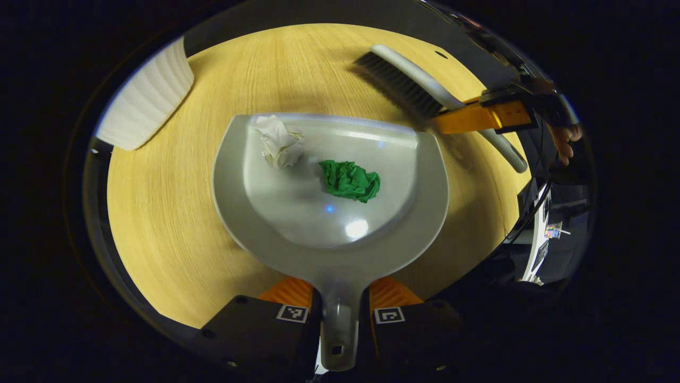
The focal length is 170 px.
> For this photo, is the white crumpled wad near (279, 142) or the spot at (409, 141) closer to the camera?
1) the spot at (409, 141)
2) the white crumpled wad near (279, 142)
2)
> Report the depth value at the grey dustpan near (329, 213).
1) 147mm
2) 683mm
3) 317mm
1)
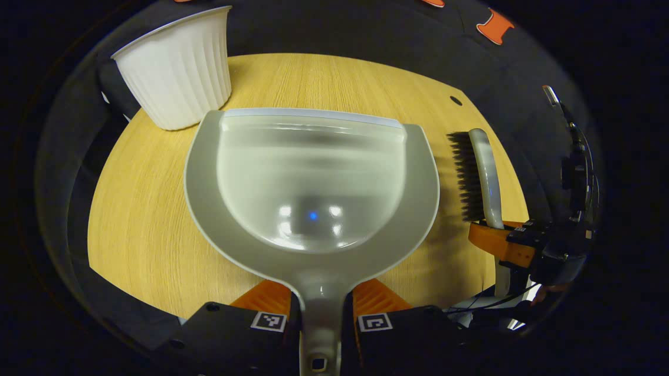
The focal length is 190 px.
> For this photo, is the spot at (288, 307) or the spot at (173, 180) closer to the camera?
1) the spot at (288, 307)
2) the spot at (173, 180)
1)
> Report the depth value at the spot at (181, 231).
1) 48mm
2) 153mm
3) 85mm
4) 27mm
2)
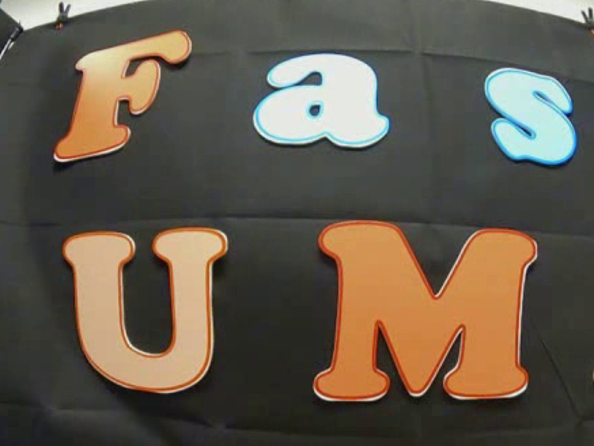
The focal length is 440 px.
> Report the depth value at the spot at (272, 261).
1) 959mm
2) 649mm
2)
